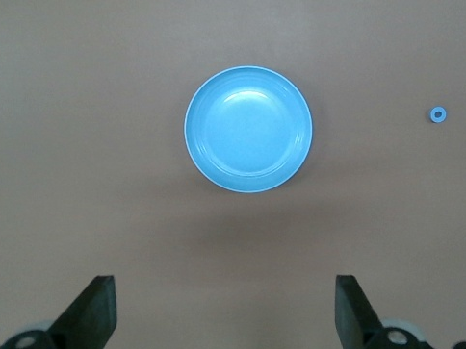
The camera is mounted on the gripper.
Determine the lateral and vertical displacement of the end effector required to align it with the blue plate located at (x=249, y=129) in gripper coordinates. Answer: right: 0.9 cm / up: 4.6 cm
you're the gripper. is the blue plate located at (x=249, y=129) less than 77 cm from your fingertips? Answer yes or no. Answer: yes
